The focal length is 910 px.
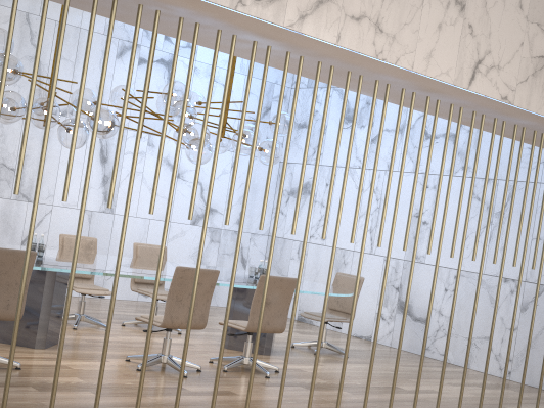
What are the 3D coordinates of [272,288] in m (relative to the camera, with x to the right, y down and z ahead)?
(0.00, 0.83, 8.81)

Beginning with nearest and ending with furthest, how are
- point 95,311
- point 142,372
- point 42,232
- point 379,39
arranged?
point 142,372
point 379,39
point 95,311
point 42,232

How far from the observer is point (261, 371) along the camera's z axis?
8.86 meters

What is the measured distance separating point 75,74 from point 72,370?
602 cm

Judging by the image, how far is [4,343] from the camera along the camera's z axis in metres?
8.40

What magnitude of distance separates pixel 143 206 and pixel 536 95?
8.39 meters

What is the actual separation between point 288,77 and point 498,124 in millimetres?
8577

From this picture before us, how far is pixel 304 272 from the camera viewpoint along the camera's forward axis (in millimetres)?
14411

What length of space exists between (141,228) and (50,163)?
5.87ft

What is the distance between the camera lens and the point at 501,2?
5.69 m

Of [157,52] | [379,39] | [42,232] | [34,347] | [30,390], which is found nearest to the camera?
[379,39]

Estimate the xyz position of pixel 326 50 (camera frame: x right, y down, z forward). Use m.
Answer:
(0.30, -0.84, 5.02)

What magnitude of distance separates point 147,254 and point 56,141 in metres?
2.52

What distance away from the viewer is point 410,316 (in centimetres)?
1268

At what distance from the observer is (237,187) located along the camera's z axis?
577 inches

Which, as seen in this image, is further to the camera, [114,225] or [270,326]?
[114,225]

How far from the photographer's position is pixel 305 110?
14.9 meters

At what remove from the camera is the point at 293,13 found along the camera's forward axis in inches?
181

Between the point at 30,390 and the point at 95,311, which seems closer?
the point at 30,390

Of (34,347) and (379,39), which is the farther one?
(34,347)

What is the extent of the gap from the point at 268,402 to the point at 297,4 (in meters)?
4.05

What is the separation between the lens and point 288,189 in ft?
49.0

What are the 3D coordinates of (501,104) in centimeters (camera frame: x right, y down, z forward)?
(149, -64, 593)
